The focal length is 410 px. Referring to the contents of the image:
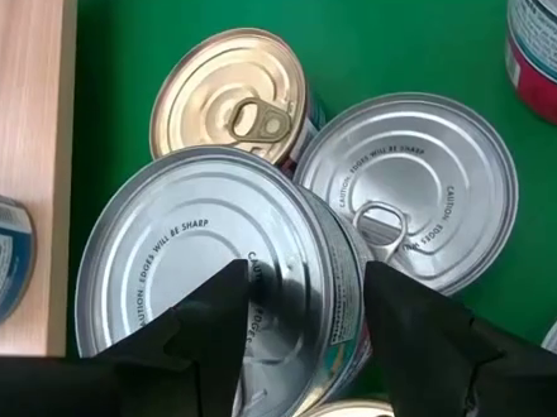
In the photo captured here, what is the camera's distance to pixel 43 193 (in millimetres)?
234

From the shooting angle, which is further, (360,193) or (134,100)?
(134,100)

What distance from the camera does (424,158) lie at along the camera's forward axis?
16.3 centimetres

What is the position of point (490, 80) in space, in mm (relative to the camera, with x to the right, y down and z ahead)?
(96, -58, 190)

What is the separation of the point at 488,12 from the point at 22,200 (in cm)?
27.3

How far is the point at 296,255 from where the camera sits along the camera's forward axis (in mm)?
108

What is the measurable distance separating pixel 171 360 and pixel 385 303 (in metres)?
0.047

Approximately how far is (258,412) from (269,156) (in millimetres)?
105

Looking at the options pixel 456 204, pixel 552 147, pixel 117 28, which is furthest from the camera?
pixel 117 28

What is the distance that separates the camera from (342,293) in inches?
4.24

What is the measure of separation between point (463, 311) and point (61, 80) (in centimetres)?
27.0

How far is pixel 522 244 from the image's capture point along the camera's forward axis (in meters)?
0.169

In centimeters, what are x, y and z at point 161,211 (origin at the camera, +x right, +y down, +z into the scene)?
(-3.7, 0.1, 12.7)

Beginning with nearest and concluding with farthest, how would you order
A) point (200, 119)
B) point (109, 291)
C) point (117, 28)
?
point (109, 291) < point (200, 119) < point (117, 28)

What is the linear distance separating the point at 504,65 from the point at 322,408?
16.8cm

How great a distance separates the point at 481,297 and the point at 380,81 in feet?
0.376

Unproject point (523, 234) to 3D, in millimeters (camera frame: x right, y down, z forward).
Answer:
(100, 11, 170)

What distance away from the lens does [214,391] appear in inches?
2.85

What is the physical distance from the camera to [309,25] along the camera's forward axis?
0.239 m

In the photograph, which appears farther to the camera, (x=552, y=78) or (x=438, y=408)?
(x=552, y=78)

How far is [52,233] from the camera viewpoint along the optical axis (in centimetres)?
22.4

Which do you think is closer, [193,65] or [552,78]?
[552,78]

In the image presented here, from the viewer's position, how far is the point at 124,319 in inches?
4.90
